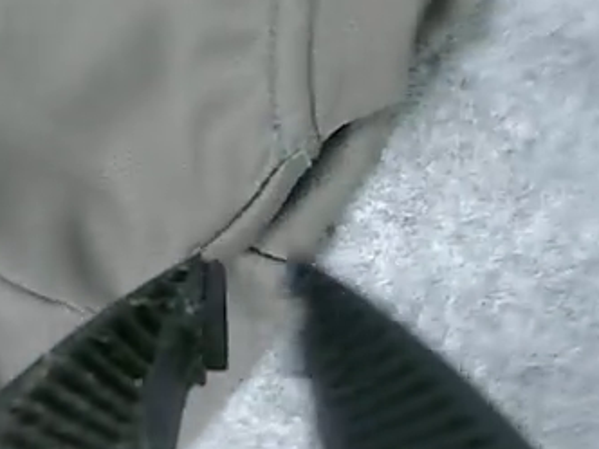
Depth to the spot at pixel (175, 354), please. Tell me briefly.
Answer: Roughly 11.3 cm.
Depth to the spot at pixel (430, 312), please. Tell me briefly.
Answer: Roughly 19.3 cm.
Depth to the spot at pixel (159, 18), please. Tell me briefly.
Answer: Roughly 15.7 cm.
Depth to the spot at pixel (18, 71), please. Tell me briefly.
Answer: Roughly 16.1 cm.
